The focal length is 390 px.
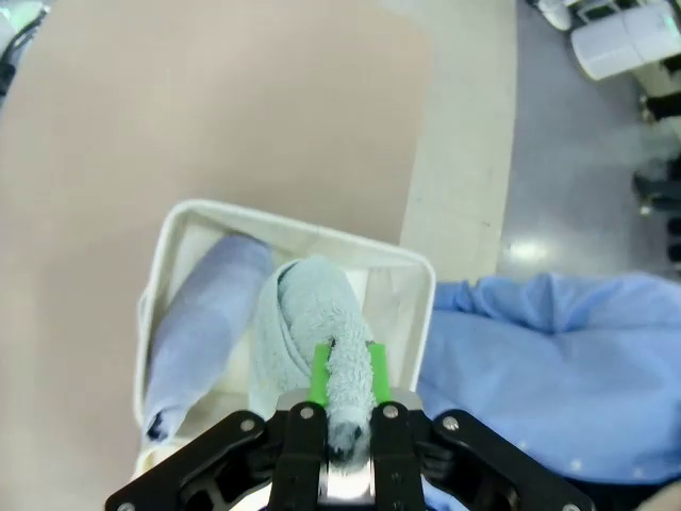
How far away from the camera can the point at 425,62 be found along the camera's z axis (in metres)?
0.563

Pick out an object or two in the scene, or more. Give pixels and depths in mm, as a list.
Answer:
- blue cone (199, 317): 331 mm

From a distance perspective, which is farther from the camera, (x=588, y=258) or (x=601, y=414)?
(x=588, y=258)

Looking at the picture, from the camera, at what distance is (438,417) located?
3.93 inches

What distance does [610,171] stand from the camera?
227.4 centimetres

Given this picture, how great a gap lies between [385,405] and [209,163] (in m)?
0.416

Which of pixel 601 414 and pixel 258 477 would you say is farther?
pixel 601 414

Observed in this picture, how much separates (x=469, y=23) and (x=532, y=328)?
1.855 metres

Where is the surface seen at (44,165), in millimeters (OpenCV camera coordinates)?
(-365, -121, 363)

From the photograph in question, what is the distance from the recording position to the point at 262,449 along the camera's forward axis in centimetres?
9.6

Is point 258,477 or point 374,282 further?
point 374,282

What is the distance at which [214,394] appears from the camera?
440mm

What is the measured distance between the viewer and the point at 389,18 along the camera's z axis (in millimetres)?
539

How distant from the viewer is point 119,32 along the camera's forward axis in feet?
1.274

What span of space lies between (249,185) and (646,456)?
1.884ft

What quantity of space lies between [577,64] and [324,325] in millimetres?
3006

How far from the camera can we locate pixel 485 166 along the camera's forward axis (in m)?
1.736

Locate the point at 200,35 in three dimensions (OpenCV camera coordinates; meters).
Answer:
(-0.189, -0.307, 0.432)
